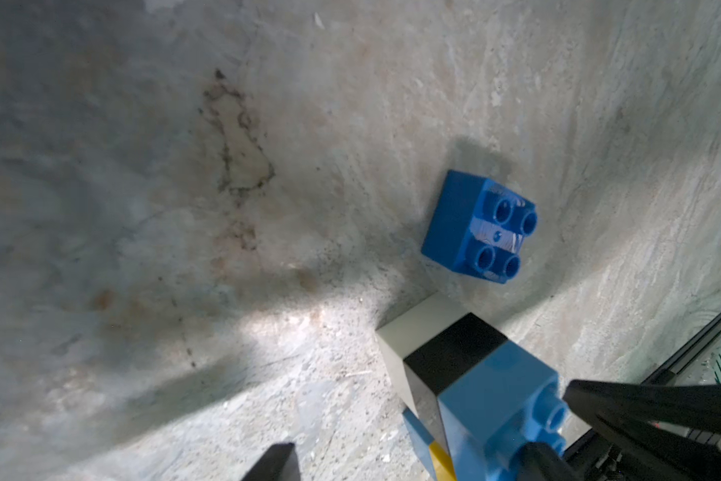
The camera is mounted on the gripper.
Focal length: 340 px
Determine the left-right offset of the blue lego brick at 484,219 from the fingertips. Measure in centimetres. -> 2.6cm to the right
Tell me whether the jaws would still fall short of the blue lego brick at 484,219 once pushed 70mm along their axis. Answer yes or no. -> No
